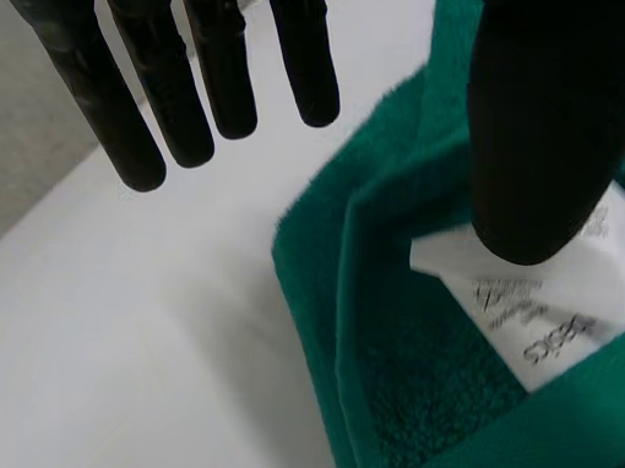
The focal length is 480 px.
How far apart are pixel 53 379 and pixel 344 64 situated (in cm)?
28.0

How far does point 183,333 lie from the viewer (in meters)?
0.245

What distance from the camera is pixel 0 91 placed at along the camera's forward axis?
51.9 cm

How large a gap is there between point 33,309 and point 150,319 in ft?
0.517

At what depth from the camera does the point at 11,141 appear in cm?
53.9

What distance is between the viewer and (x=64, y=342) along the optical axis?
0.997ft

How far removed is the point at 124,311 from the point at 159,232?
0.064 m

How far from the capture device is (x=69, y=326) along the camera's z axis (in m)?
0.313

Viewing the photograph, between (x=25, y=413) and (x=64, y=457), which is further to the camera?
(x=25, y=413)

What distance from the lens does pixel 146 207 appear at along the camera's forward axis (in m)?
0.369

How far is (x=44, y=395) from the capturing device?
0.274 metres

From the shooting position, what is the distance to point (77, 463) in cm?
22.2

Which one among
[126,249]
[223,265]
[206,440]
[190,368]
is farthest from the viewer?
[126,249]

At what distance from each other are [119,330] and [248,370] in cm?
10.4

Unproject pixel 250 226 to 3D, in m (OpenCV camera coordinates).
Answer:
(-0.036, -0.005, 0.275)

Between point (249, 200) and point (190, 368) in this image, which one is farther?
point (249, 200)

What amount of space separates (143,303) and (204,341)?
0.218 feet

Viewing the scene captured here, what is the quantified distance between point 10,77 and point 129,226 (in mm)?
305

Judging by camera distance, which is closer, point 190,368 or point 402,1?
point 190,368

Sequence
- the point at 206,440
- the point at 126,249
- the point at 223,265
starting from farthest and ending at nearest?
1. the point at 126,249
2. the point at 223,265
3. the point at 206,440

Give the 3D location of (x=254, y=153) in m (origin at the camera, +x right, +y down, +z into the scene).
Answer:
(-0.040, -0.055, 0.329)

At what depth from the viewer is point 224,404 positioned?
20.7 cm

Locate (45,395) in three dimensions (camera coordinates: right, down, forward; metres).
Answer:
(-0.155, 0.094, 0.273)
